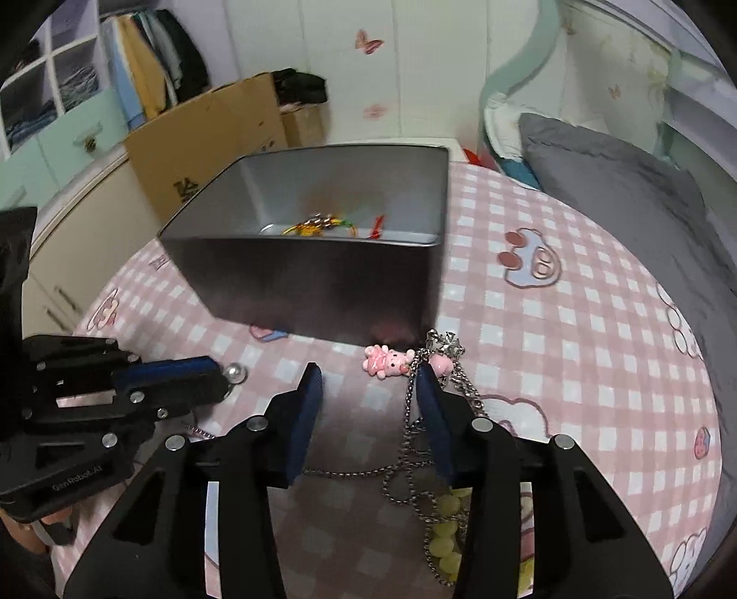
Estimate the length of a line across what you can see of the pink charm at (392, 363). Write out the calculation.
Real size ≈ 2.1 cm
Edge pixels: (365, 359), (408, 366)
Size in pixels = √((408 - 365)² + (366 - 359)²) = 44 px
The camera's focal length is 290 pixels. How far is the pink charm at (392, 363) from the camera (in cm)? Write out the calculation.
Distance from the camera = focal length × real size / size in pixels = 290 × 2.1 / 44 = 13.8 cm
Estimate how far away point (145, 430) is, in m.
0.081
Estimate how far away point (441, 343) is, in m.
0.137
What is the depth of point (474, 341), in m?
0.137
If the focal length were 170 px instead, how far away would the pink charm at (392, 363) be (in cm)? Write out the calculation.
Distance from the camera = focal length × real size / size in pixels = 170 × 2.1 / 44 = 8.1 cm
